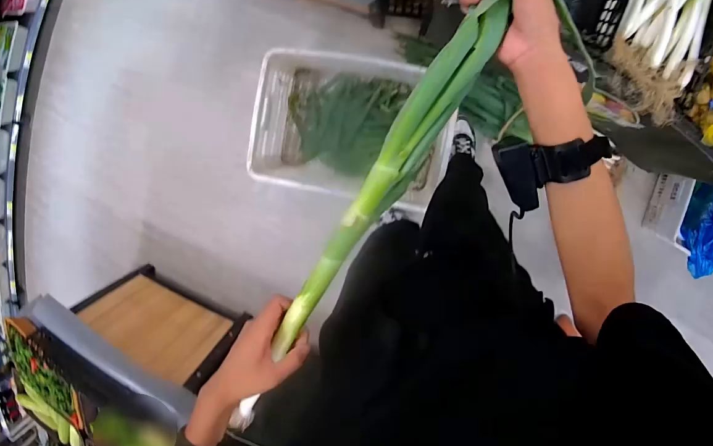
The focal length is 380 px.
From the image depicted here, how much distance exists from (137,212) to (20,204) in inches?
42.91

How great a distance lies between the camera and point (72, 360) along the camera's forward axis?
88.4cm

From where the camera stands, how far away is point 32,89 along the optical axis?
5.077 feet

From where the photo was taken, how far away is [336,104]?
1.455 meters

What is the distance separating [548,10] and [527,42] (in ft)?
0.119

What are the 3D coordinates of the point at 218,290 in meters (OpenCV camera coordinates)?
(-0.590, 0.291, 1.544)

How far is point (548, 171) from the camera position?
322 mm

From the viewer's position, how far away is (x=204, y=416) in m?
0.361

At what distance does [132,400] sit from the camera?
89.7 cm

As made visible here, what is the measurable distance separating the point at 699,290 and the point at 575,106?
230.0 cm

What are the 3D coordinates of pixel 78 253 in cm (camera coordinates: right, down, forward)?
(-156.1, 18.1, 172.2)

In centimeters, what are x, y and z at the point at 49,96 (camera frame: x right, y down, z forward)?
(-176.7, -71.5, 157.1)

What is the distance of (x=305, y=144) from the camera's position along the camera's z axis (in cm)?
150.4

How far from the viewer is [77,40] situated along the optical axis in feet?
4.819

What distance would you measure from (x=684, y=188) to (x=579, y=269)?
1.669 m

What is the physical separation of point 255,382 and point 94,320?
118.3 centimetres

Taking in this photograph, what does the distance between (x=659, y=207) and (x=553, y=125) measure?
1775 mm

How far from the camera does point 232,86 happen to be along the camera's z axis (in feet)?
4.804
